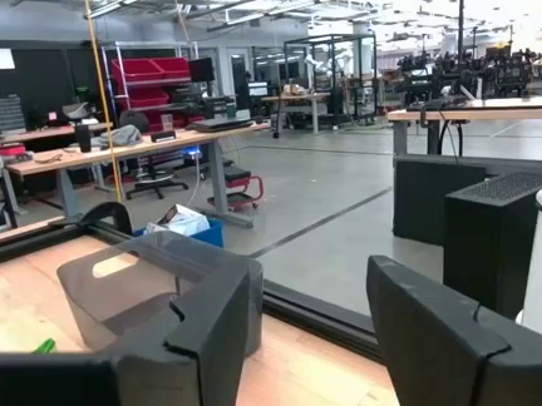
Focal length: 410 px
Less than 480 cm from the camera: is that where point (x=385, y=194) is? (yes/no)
yes
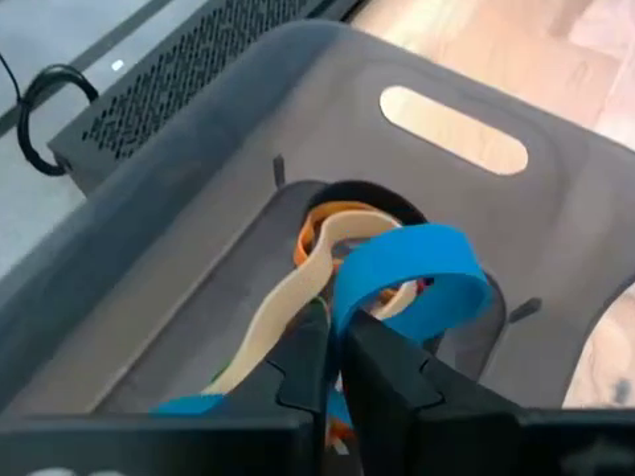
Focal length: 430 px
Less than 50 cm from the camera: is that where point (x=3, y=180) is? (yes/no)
no
